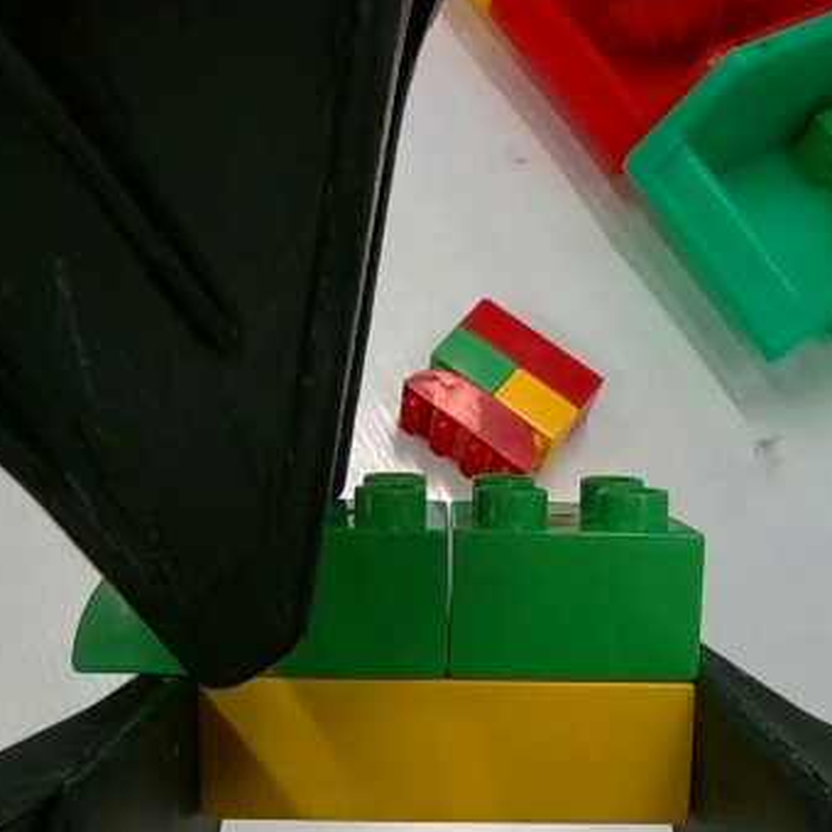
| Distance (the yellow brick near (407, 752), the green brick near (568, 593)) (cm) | 2.9 |
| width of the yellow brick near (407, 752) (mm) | 18 |
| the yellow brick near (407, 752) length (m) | 0.063 |
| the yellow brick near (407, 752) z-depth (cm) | 12.4 |
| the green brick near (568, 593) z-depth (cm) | 12.2 |
